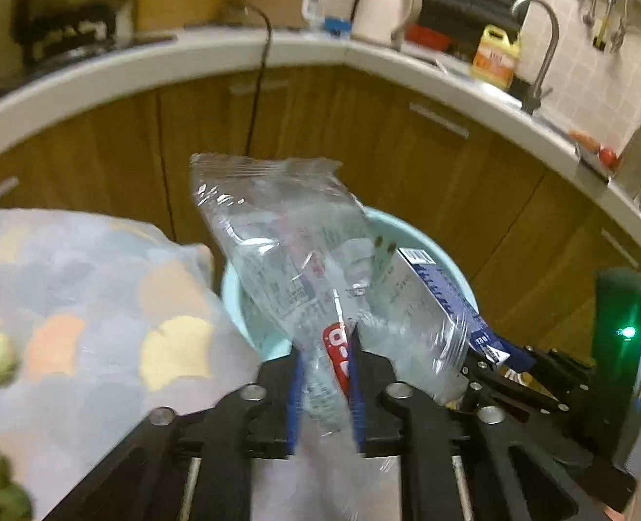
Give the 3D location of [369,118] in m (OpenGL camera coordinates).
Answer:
(0.115, 0.334, -0.643)

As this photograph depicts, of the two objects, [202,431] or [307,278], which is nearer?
[202,431]

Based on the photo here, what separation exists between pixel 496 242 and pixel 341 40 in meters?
0.617

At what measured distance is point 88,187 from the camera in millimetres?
315

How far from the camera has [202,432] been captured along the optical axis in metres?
0.064

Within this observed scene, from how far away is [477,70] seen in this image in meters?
0.766

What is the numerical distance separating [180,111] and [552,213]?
70.9cm

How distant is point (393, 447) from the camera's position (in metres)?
0.063

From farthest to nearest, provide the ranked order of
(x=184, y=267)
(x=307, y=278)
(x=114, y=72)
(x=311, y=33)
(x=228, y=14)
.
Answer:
(x=311, y=33) → (x=228, y=14) → (x=114, y=72) → (x=184, y=267) → (x=307, y=278)

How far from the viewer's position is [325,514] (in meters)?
0.114

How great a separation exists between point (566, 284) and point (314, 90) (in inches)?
28.84

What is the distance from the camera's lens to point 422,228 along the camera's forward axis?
0.709 m

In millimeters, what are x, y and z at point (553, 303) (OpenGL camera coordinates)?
(561, -104, -557)

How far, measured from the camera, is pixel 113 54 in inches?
10.27

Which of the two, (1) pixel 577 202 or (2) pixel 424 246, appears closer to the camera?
(2) pixel 424 246

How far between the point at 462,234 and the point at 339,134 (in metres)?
0.393

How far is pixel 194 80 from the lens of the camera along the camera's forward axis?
1.176 feet
